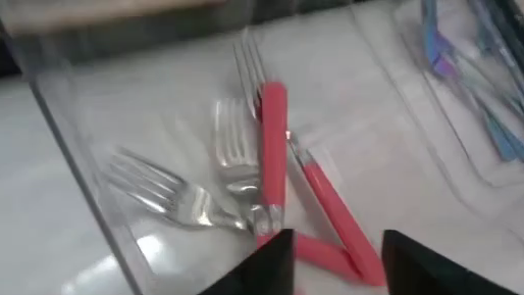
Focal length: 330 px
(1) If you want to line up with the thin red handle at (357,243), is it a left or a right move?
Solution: right
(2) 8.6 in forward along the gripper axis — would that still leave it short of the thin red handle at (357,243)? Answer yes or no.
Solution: no
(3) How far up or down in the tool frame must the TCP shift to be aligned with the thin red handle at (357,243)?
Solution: down by 2.6 in
